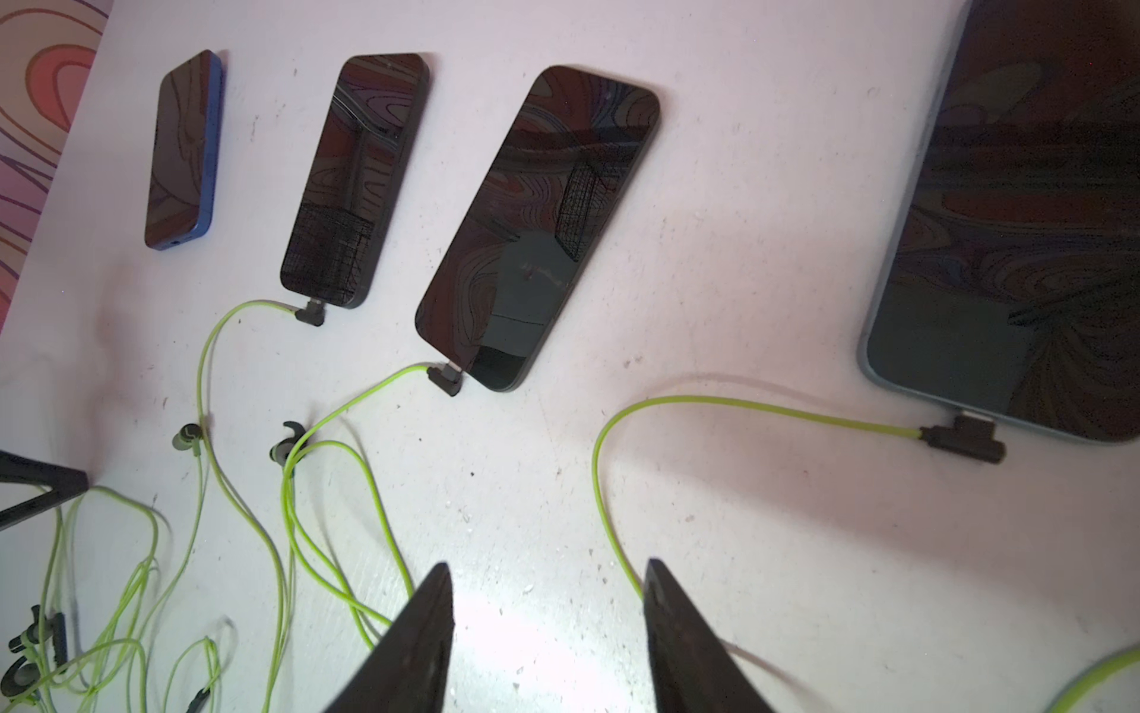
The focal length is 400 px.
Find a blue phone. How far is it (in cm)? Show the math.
Location: (187, 125)
Edge pixels: (176, 245), (195, 56)
Span in pixels = sqrt((195 - 176)^2 + (245 - 56)^2) = 190 px
Real span: about 15.4 cm
Distance from the camera = focal length * real span / span in pixels = 400 * 15.4 / 190 = 32.4 cm
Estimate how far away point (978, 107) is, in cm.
14.1
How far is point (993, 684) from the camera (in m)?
0.123
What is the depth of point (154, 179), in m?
0.332
